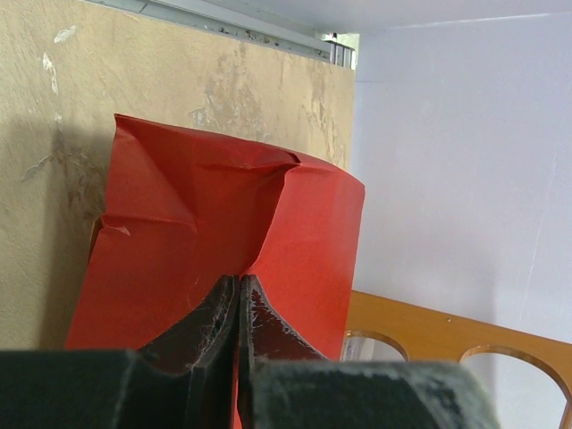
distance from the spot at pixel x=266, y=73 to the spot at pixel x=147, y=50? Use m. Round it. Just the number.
0.13
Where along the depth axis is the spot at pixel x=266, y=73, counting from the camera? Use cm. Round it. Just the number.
33
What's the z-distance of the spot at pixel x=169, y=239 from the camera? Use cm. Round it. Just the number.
17
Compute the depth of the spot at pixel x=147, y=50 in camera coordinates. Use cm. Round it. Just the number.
21
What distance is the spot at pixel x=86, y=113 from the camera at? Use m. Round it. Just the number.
0.19
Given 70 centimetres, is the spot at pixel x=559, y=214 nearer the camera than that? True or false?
True
